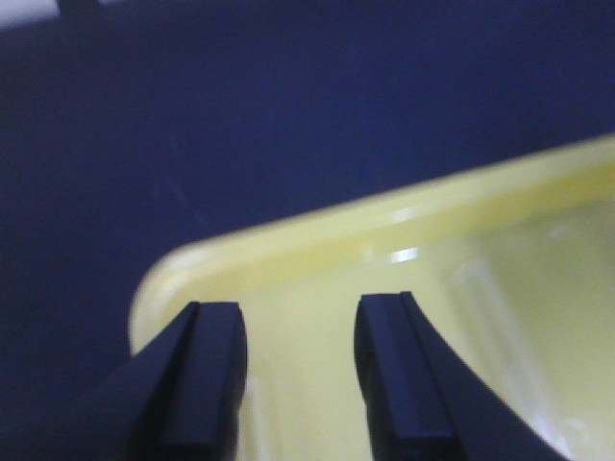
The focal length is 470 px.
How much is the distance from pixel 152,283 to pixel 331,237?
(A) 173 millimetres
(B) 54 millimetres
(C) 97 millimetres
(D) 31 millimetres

(C) 97 millimetres

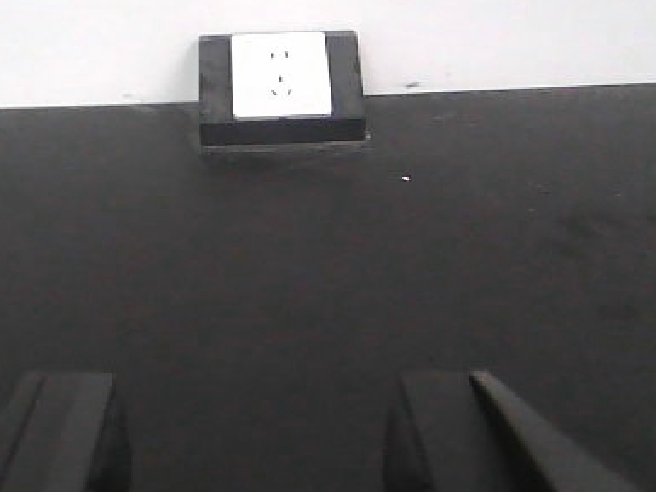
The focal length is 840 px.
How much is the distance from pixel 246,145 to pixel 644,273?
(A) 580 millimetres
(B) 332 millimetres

(B) 332 millimetres

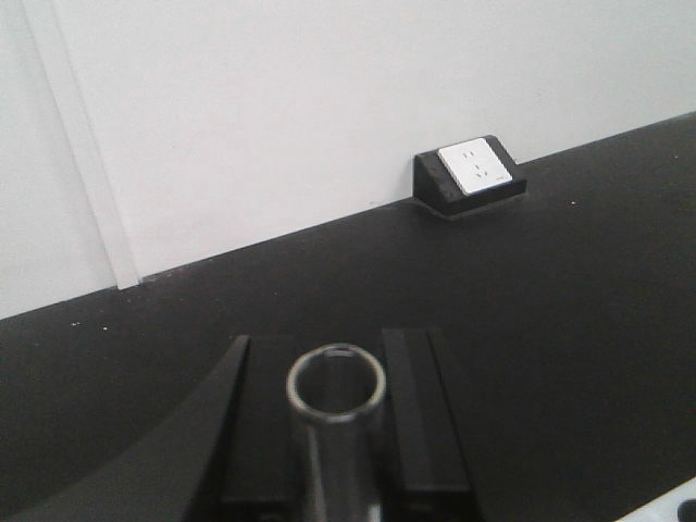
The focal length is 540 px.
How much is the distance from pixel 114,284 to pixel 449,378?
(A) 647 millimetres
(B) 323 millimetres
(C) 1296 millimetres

(A) 647 millimetres

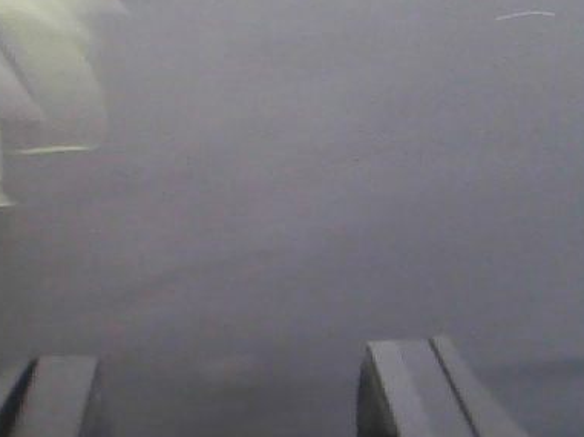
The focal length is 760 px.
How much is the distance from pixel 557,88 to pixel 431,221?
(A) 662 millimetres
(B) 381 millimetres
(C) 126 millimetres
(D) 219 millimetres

(C) 126 millimetres

